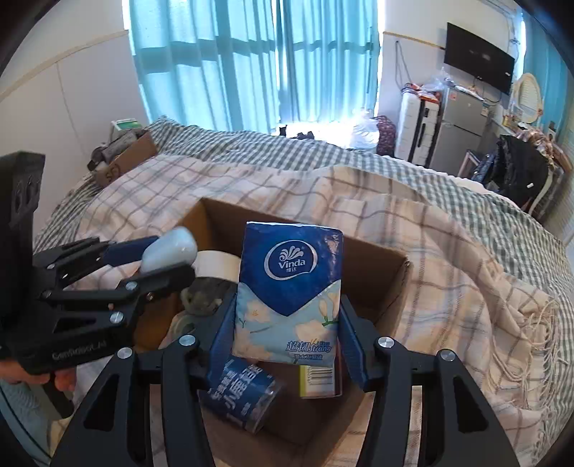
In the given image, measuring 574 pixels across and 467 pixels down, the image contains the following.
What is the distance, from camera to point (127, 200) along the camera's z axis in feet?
1.156

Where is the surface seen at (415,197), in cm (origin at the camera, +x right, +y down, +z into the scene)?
(19.7, -6.7, 29.4)

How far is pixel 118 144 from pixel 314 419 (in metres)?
0.726

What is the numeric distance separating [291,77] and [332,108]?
0.528m

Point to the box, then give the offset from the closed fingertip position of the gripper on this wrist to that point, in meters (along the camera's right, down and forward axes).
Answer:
[380,273], offset (0.079, -0.009, 0.047)

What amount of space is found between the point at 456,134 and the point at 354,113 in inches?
41.15

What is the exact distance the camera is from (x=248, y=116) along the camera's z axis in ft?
4.946

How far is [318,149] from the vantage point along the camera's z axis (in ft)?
1.493

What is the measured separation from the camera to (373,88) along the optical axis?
5.276 feet

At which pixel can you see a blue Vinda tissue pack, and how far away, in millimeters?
(288, 287), 103 millimeters

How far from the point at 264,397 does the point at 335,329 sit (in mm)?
104

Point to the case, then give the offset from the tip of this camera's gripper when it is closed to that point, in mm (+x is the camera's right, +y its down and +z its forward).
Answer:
[168, 249], offset (-82, -31, 7)

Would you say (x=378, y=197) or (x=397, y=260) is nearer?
(x=397, y=260)

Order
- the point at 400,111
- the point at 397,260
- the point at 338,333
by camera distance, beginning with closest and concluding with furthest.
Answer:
1. the point at 338,333
2. the point at 397,260
3. the point at 400,111

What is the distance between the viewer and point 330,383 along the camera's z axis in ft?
0.439

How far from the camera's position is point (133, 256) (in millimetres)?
153

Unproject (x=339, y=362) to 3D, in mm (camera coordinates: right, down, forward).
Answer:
(40, 91, 145)

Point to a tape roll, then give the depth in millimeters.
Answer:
(215, 264), 207 millimeters

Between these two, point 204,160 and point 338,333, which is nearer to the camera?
point 338,333

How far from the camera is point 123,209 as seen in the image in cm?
33.5

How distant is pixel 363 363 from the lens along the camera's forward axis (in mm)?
67
